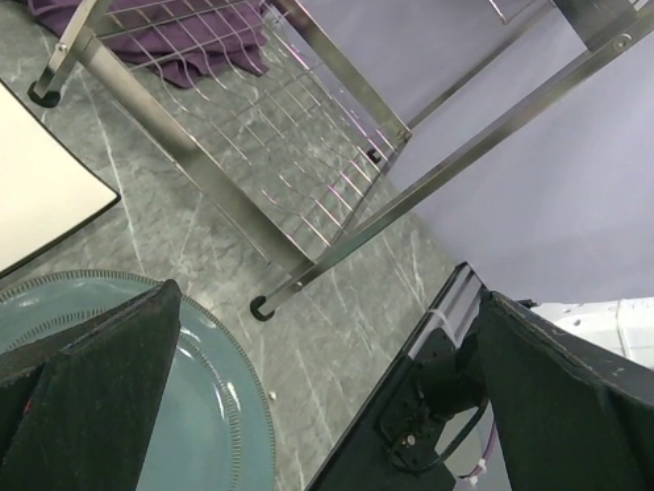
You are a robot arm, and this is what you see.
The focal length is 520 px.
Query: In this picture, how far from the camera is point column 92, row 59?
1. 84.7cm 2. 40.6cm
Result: 2
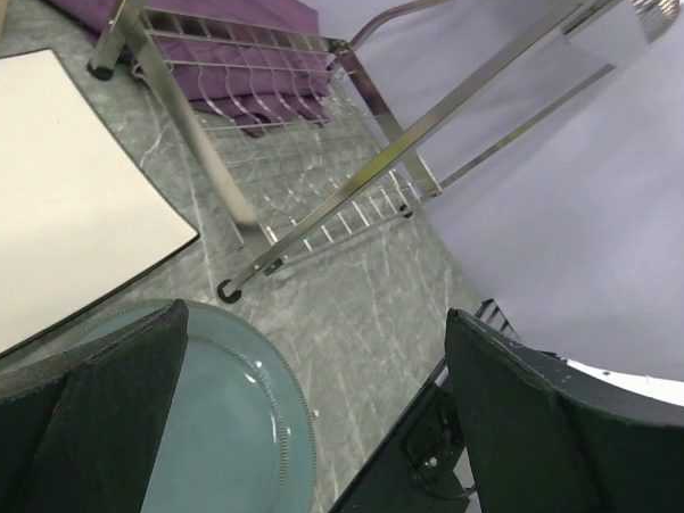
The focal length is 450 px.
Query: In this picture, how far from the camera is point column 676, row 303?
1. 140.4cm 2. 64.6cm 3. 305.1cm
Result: 2
